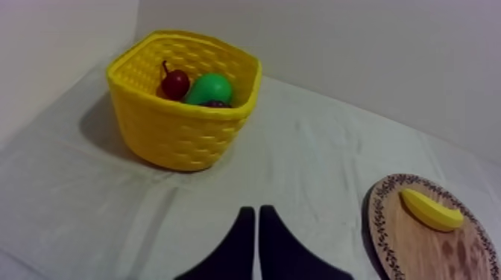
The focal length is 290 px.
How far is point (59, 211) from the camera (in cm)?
25.9
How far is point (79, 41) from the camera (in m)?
0.42
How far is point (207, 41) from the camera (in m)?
0.45
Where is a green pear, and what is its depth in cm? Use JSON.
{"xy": [211, 88], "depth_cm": 41.7}
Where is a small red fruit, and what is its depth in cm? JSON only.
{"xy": [176, 84], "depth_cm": 43.9}
